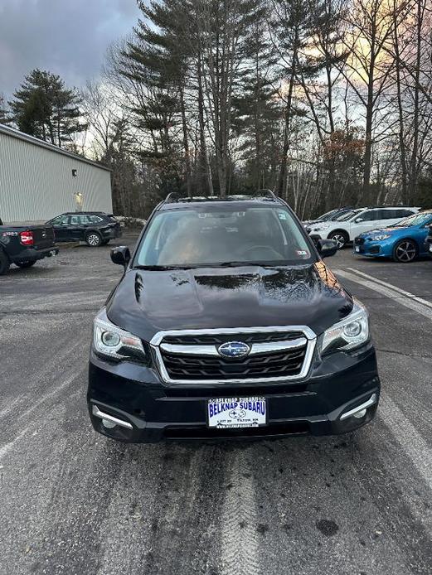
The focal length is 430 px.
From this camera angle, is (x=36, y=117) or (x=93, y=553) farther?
(x=36, y=117)

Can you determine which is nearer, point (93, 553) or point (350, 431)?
point (93, 553)

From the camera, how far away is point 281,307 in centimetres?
256

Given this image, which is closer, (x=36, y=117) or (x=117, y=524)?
(x=117, y=524)

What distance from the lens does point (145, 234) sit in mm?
4055

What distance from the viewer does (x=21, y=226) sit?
37.1ft

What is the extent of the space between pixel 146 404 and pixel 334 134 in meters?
27.4

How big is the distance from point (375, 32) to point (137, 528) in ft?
93.7

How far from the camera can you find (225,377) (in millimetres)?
2334

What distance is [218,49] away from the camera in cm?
2444

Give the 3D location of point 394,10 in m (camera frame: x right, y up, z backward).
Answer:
(8.85, 13.76, -21.22)

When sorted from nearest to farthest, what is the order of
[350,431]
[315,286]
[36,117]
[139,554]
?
[139,554] → [350,431] → [315,286] → [36,117]

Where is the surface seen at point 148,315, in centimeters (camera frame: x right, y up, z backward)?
(-41, -17, -259)

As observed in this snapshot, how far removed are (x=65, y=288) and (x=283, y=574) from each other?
27.9 ft

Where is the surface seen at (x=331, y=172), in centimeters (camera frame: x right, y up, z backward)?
(810, 807, -3006)

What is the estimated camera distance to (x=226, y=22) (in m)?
23.0

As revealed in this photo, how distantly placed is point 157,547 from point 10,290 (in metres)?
8.46

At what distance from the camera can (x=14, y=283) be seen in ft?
33.4

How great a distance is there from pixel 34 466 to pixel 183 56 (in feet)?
92.6

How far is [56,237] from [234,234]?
1877 cm

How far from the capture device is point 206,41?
23.6 m

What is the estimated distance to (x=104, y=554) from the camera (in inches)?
82.3

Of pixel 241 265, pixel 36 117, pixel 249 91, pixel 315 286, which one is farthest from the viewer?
pixel 36 117
